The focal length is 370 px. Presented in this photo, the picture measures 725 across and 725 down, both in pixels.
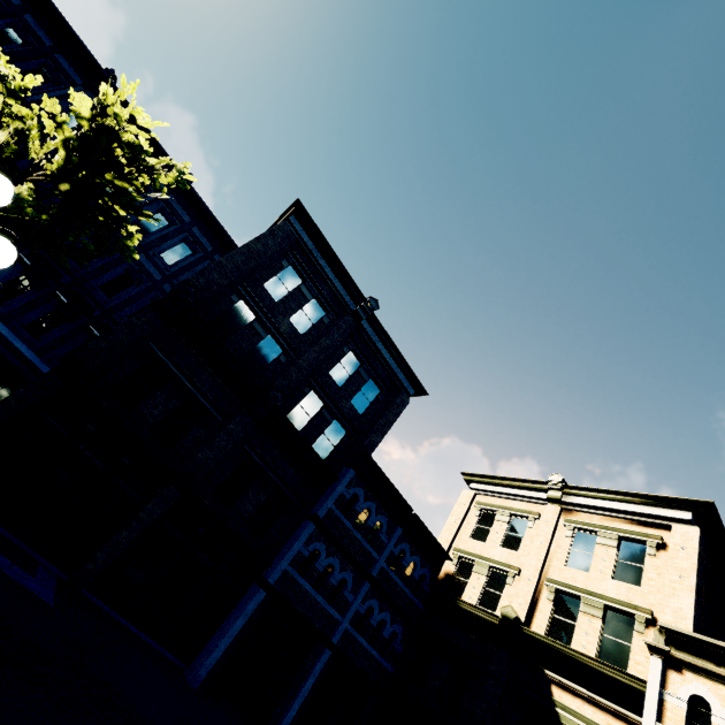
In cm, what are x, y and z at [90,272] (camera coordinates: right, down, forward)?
(-1139, -379, 1541)

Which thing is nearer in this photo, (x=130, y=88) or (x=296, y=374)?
(x=130, y=88)

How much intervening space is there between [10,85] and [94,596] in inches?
525

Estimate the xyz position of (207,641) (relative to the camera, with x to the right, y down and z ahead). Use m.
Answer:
(-5.31, 9.55, 12.56)

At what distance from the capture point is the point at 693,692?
10.6 metres

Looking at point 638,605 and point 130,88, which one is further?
point 638,605

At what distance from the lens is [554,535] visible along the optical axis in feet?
57.0

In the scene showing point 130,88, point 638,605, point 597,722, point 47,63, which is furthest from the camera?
point 47,63

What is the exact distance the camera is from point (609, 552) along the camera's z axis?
15460mm

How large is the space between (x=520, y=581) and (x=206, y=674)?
508 inches

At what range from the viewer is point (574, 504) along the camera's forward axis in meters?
17.9

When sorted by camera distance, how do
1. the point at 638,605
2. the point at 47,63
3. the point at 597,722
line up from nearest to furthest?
the point at 597,722 → the point at 638,605 → the point at 47,63

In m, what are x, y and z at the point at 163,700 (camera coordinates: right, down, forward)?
(-5.05, 8.59, 9.32)

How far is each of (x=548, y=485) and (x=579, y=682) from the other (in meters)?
8.10

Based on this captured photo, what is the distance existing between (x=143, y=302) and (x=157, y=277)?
1300mm

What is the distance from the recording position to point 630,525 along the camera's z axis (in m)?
15.9

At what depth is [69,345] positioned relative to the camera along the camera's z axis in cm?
1479

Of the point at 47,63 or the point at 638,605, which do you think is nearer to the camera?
the point at 638,605

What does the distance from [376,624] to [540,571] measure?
7.59m

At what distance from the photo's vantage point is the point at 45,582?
9.35 m

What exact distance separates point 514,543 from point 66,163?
22.7 m

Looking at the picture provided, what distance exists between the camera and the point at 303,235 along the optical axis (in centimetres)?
1711

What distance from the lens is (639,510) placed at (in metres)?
15.8
